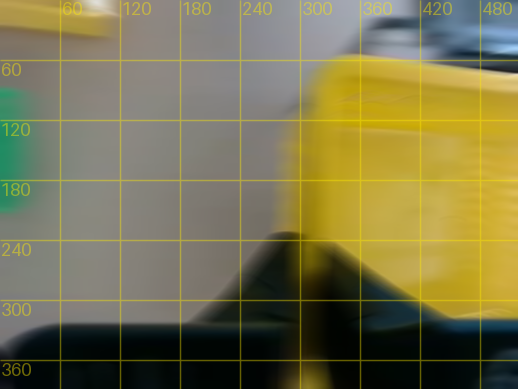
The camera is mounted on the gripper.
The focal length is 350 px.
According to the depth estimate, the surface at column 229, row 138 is 16.8 inches from the camera.
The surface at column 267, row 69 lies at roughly 18.0 inches from the camera.
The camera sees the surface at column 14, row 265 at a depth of 13.6 inches.
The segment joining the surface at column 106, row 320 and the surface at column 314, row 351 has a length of 13.1 inches.
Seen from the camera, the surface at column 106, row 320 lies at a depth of 14.1 inches.
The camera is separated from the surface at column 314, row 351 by 3.4 inches.
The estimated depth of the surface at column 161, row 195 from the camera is 15.5 inches.
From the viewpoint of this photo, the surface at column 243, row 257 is 15.9 inches away.
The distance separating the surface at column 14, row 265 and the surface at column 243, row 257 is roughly 9.0 inches.
